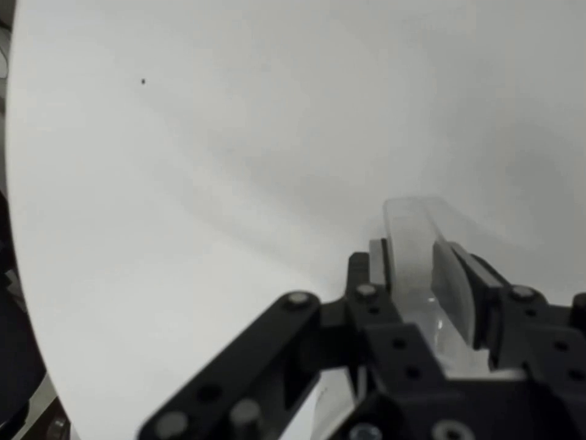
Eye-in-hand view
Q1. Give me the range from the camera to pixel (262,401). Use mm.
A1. Along the camera's viewing axis, pixel (262,401) is 95 millimeters out.

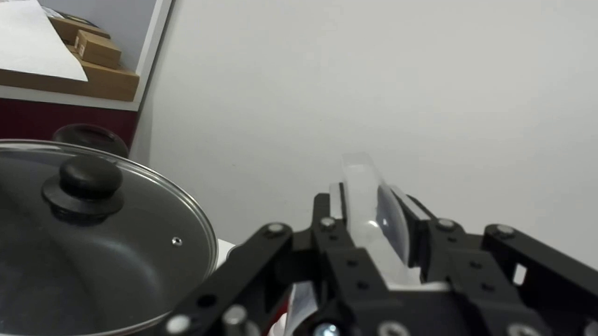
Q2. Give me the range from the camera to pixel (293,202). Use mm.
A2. Along the camera's viewing axis, pixel (293,202) is 860 millimeters out.

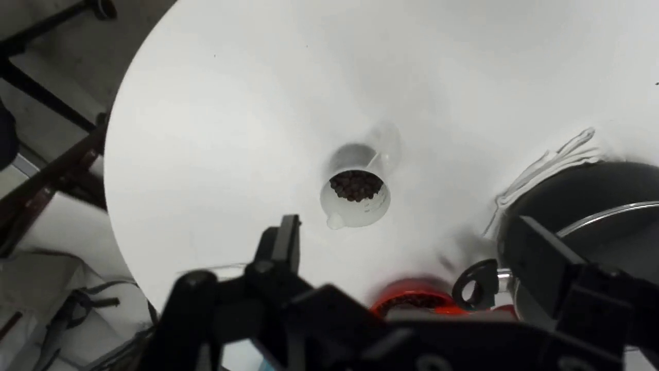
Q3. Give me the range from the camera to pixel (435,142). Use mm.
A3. Along the camera's viewing axis, pixel (435,142) is 488 millimeters out.

